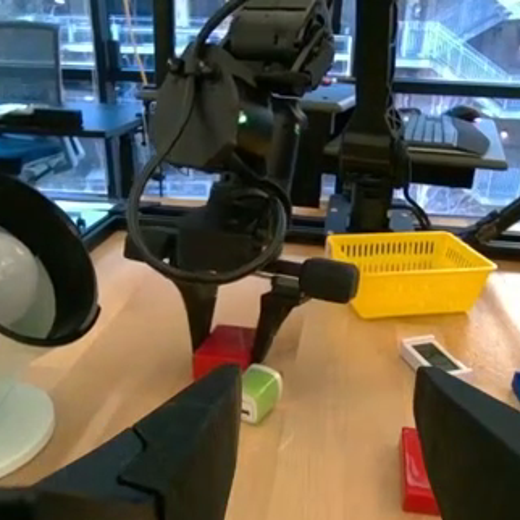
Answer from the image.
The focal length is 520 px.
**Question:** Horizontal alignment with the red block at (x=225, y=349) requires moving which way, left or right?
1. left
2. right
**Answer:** 1.

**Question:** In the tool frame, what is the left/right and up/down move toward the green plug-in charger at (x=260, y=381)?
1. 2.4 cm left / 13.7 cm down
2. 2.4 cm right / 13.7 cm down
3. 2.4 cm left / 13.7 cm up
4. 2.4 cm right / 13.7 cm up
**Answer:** 1.

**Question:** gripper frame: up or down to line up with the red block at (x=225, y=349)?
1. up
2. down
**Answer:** 2.

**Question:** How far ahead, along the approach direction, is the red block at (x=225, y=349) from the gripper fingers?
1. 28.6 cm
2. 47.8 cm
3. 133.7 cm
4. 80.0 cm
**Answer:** 1.

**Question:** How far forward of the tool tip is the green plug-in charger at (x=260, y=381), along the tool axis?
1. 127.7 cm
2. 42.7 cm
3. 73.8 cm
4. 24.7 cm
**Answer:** 4.

